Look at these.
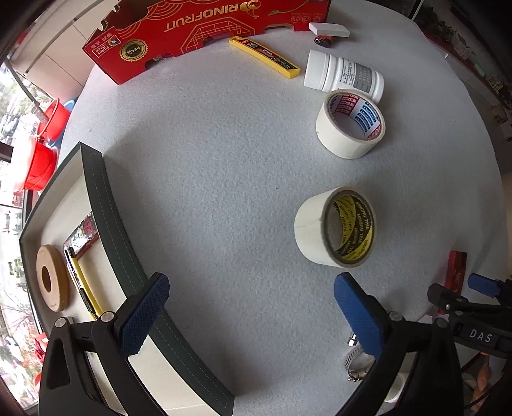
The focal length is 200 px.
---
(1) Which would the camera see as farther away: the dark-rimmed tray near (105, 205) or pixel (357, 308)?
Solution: dark-rimmed tray near (105, 205)
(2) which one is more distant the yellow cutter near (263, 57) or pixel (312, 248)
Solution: yellow cutter near (263, 57)
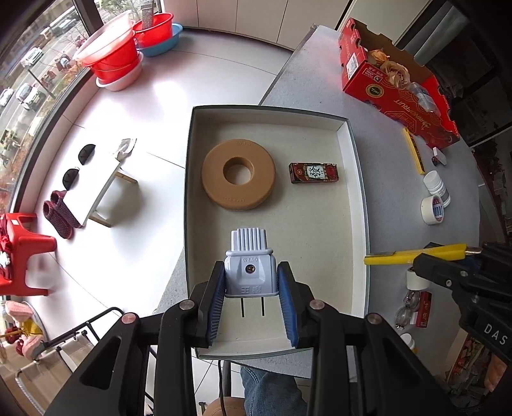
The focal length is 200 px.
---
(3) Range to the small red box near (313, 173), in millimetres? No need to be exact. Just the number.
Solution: 227
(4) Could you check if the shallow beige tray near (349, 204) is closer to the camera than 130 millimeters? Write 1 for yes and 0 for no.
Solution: 0
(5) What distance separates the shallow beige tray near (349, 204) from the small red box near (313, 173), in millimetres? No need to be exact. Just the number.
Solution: 68
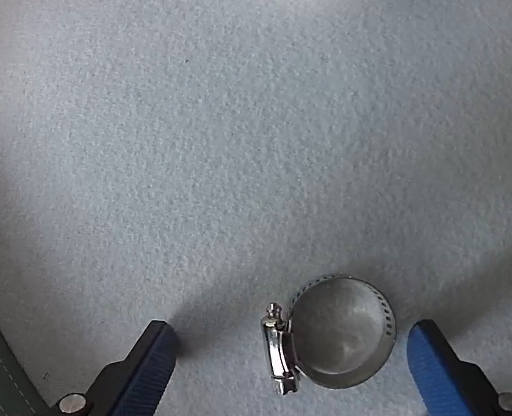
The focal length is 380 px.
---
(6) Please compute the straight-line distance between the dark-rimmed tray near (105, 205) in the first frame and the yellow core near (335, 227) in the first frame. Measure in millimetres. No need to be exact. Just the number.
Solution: 169
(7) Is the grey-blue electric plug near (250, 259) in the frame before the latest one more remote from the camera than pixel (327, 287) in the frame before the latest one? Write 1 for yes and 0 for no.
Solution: 0
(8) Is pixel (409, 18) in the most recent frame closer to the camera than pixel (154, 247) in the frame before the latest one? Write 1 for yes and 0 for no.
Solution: 1
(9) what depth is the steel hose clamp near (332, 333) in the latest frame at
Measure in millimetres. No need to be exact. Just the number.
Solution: 113
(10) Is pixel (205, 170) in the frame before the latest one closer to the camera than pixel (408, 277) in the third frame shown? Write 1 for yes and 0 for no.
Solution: 0
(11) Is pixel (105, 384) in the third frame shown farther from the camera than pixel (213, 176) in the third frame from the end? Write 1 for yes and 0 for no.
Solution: 0
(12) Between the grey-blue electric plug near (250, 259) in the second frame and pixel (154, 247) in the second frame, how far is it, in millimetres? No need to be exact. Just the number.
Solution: 728
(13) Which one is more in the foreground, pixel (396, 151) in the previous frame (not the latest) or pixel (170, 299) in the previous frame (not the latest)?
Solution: pixel (170, 299) in the previous frame (not the latest)
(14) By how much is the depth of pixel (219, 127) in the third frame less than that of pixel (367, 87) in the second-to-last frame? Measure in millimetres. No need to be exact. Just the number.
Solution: 117
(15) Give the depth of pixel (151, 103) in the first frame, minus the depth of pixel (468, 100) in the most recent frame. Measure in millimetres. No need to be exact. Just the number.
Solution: 26
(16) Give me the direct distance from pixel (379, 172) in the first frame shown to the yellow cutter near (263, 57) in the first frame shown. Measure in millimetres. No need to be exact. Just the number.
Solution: 137
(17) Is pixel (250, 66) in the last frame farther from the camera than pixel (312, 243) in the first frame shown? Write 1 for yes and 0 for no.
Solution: 1
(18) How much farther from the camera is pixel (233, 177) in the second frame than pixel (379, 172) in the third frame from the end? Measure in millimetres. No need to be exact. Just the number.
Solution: 108
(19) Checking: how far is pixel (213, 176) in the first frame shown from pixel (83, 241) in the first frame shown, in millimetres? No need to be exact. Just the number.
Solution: 135
